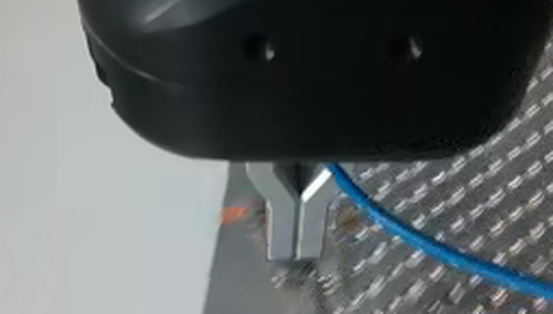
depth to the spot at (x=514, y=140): 39 centimeters.
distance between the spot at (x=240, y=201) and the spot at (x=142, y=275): 7 centimeters.
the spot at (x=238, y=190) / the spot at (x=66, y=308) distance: 12 centimeters.
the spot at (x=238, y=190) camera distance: 40 centimeters.
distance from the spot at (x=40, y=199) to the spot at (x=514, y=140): 29 centimeters.
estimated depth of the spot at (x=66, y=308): 37 centimeters.
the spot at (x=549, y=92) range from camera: 41 centimeters.
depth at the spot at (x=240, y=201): 39 centimeters.
